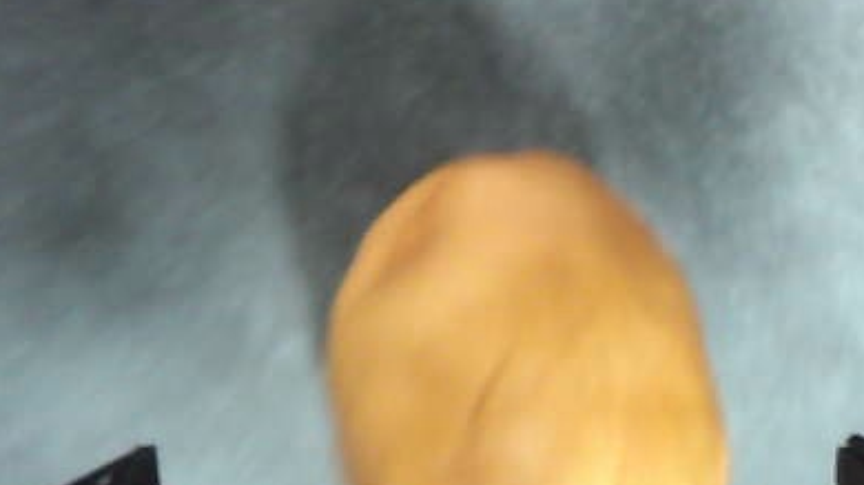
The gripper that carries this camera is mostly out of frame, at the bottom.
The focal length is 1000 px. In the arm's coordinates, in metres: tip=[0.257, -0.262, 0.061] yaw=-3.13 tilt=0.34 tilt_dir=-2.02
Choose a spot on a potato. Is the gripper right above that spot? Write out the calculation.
Potato: at (530, 406)
Spot straight below the gripper: (501, 474)
Offset right in the picture: about 0.003 m
Offset up in the picture: about 0.010 m
Picture right, in the arm's axes = (cos(yaw), sin(yaw)) = (cos(-3.13), sin(-3.13)) = (-1.000, -0.012)
Picture up, in the arm's axes = (-sin(yaw), cos(yaw)) = (0.012, -1.000)
Move = offset right * picture right + offset up * picture up = 0.003 * (-1.000, -0.012) + 0.010 * (0.012, -1.000) = (-0.003, -0.010) m
Goal = tip + move = (0.257, -0.262) + (-0.003, -0.010) = (0.254, -0.272) m
Distance to move = sqrt((-0.003)^2 + (-0.010)^2) = 0.010 m
Lined up (within 0.02 m)? 0.010 < 0.02, so yes
